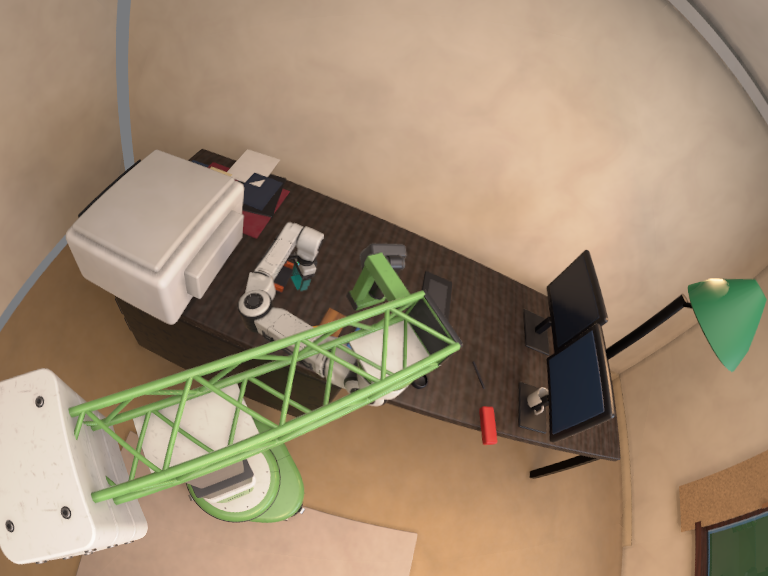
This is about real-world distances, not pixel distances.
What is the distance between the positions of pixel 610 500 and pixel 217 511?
9.814 ft

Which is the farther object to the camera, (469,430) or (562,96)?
(469,430)

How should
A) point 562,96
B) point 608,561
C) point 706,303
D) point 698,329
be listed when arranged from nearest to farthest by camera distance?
point 706,303 → point 562,96 → point 608,561 → point 698,329

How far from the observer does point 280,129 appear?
1.875 metres

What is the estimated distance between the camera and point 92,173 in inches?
74.82

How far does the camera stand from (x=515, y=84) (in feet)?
4.680

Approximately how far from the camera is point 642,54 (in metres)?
1.087

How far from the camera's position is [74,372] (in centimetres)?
142.6

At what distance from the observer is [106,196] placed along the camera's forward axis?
0.988 meters

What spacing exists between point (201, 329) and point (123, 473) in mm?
845

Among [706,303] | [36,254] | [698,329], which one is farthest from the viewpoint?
[698,329]

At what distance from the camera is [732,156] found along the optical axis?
1.221 meters

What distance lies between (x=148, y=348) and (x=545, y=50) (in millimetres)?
2556

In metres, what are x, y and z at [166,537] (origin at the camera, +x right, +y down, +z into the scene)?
(-1.079, 1.238, 1.174)

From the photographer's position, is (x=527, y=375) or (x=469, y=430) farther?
(x=469, y=430)

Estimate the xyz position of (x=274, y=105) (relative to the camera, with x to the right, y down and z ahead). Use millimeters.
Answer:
(-634, -1056, 1759)

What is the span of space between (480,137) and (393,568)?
239.2 cm

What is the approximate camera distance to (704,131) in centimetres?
121.3

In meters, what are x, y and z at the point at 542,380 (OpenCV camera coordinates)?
(0.828, 0.483, 1.649)

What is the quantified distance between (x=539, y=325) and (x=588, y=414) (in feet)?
2.394

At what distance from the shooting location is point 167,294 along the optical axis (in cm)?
99.3

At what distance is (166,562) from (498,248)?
2.683 m

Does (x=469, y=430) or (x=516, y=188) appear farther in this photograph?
(x=469, y=430)
